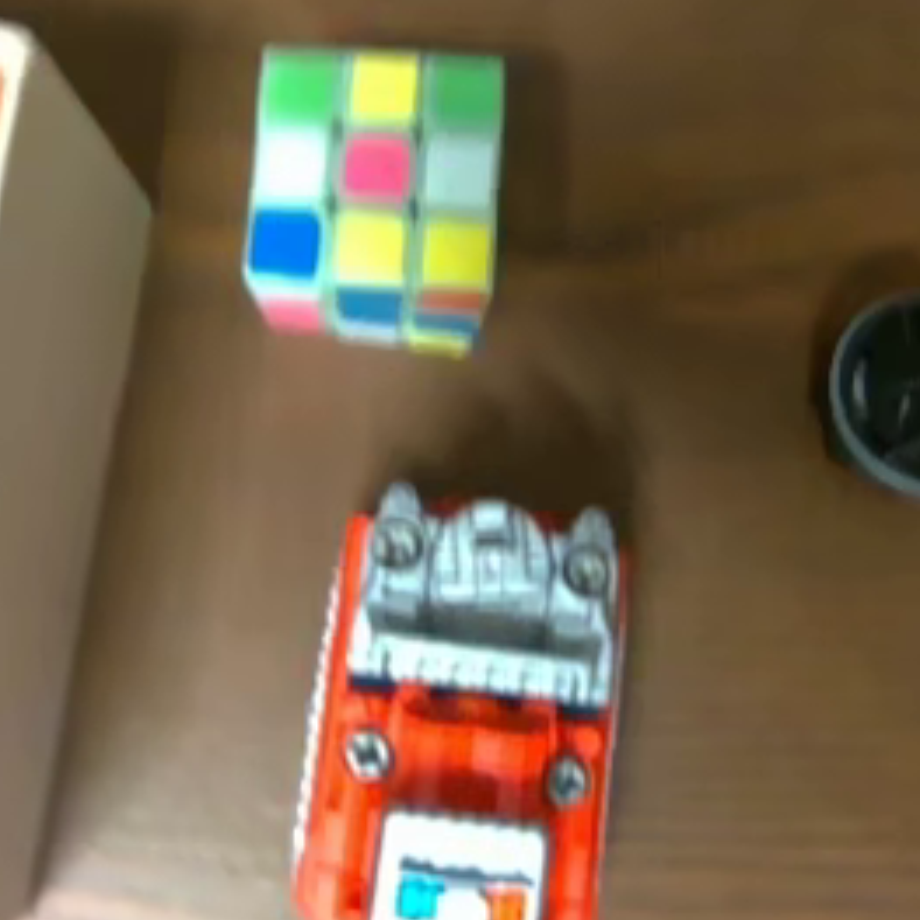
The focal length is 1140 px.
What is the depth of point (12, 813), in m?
0.254
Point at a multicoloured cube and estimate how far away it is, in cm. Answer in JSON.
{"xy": [369, 264], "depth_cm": 25.1}
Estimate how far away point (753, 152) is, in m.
0.316
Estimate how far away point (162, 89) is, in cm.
31.9
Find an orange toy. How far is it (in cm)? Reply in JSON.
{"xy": [470, 655], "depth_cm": 22.7}
